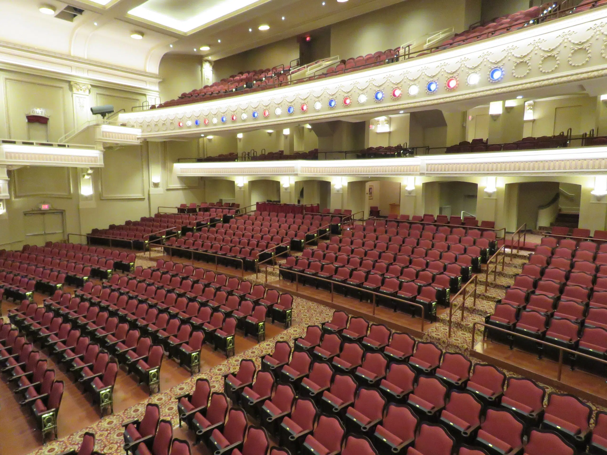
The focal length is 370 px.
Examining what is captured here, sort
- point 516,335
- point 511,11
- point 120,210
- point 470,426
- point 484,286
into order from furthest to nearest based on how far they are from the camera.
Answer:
point 120,210 → point 511,11 → point 484,286 → point 516,335 → point 470,426

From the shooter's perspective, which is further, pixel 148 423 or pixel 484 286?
pixel 484 286

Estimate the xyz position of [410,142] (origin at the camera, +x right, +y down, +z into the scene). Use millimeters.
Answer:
(4324, -3448, 15102)

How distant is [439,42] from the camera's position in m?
13.3

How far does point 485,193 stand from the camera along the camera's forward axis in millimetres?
11992

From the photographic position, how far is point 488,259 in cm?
921

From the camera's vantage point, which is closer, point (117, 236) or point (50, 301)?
point (50, 301)

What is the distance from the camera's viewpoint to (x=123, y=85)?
58.0ft

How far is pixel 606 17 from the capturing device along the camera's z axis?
25.3 ft

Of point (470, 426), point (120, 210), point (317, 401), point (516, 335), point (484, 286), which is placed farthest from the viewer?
point (120, 210)

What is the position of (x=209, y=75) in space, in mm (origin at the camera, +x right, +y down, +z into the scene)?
(-5485, -8847, 21719)

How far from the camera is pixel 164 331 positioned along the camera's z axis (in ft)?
23.0

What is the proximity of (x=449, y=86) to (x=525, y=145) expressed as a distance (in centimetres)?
300

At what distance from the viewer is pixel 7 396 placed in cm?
584

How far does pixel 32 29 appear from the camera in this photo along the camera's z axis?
14.4 meters

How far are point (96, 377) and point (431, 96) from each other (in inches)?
411

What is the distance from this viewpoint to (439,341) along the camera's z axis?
6523 millimetres

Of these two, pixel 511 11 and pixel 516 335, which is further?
pixel 511 11

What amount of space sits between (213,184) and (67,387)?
16808mm

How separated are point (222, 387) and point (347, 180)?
36.1 ft

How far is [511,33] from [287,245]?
8.13 metres

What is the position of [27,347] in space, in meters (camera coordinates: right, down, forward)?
(-4.74, 2.07, 6.39)

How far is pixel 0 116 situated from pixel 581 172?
750 inches
